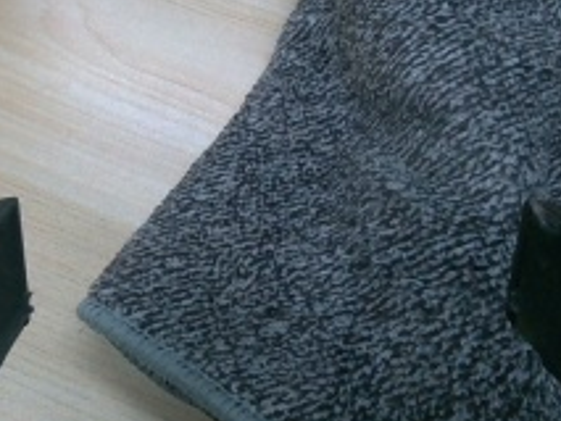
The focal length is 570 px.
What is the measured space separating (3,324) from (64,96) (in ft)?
0.365

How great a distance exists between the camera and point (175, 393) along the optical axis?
12.8 cm

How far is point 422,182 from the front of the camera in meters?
0.131

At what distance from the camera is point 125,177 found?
6.42 inches

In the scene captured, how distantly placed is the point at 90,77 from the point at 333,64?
76 millimetres

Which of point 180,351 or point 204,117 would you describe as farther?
point 204,117

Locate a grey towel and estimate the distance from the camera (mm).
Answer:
(446, 240), 121 mm

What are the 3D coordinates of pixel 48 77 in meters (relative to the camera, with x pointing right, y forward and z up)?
(-0.074, 0.173, 0.042)

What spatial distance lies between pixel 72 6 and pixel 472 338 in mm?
157

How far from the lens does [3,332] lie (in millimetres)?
78

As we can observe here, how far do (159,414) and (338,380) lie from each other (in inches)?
1.88

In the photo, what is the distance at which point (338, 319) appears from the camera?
13.0cm

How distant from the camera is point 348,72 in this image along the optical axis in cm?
15.6

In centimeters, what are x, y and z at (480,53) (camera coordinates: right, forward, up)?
(4.3, 12.9, 3.4)

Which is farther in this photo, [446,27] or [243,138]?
[243,138]

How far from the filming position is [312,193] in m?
0.150

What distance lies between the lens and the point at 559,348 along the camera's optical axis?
83mm

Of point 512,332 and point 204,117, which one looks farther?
point 204,117
